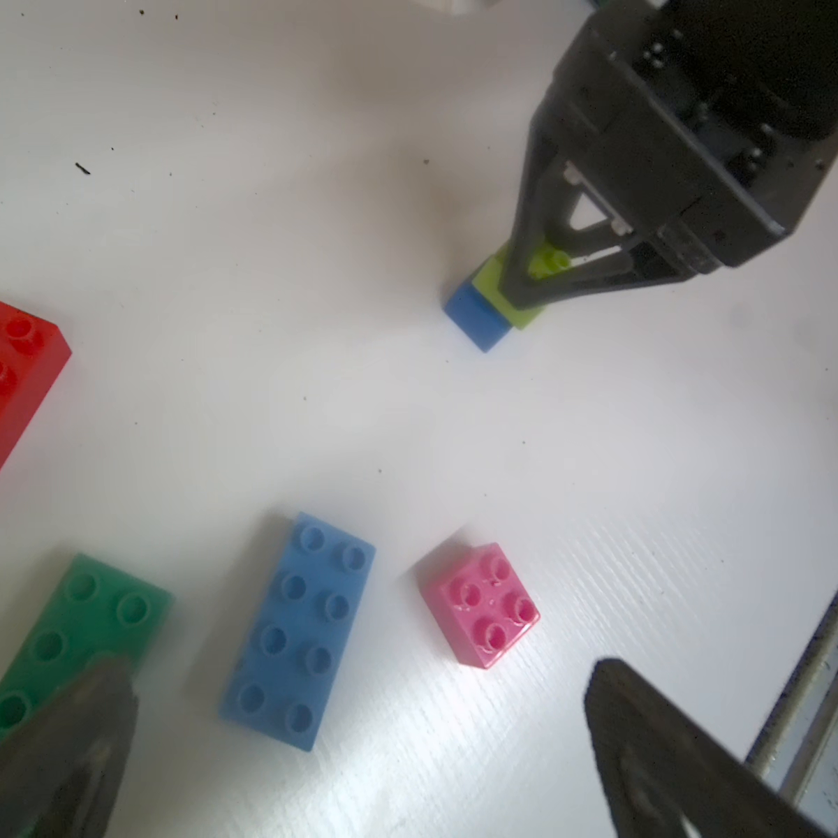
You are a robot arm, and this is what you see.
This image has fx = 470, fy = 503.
Is the breadth of the pink brick located at (482, 606) smaller than 0.02 m?
no
Which one is closer to the lens, the pink brick located at (482, 606) or the green brick located at (105, 612), in this image?
green brick
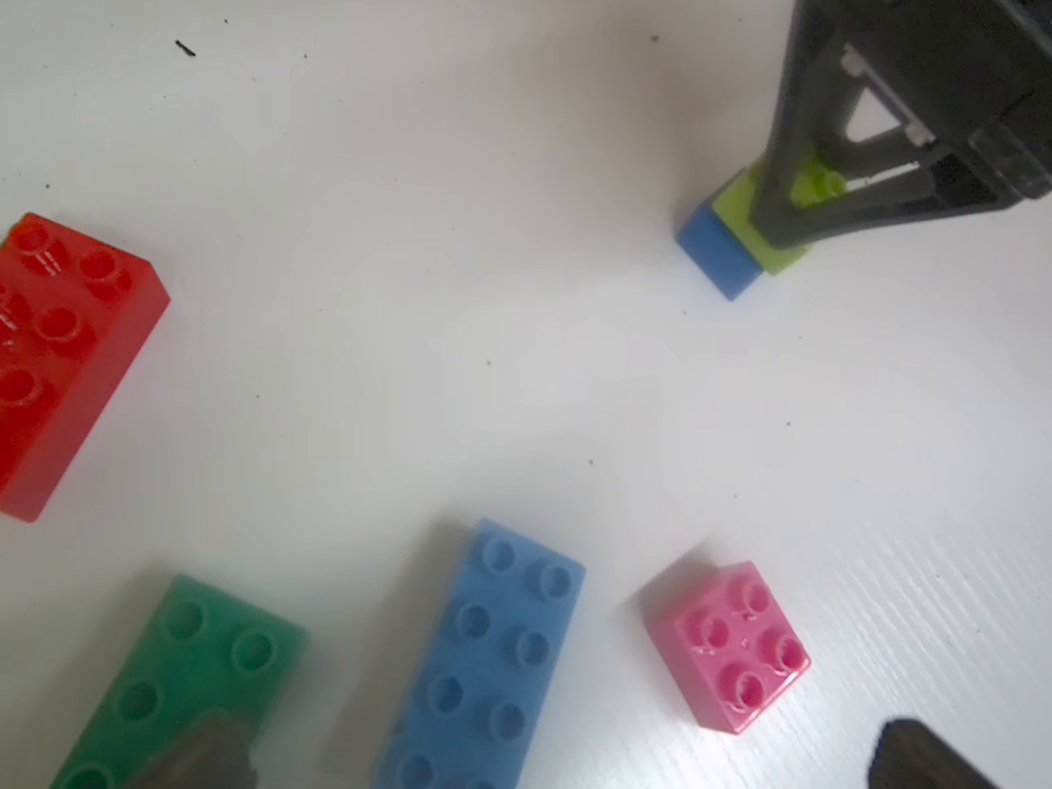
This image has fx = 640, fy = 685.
Which one is closer to the lens, the green brick located at (211, 660) or the pink brick located at (728, 644), in this image?
green brick
